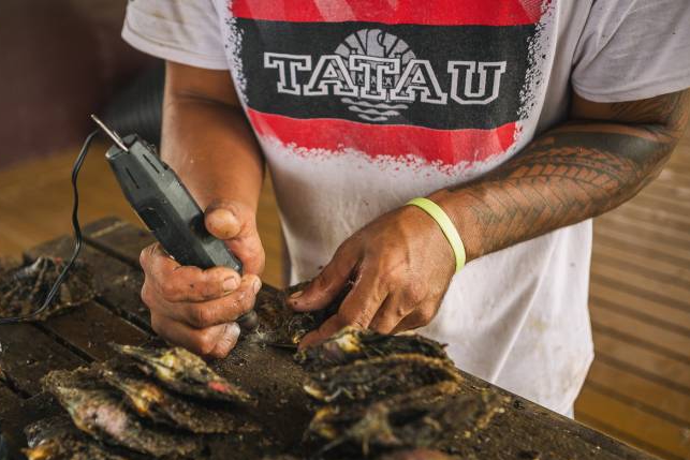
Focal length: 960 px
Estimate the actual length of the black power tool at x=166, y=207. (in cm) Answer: 19.2
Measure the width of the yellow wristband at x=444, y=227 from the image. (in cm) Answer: 1.1
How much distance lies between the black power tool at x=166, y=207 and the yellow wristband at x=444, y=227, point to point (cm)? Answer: 21.1
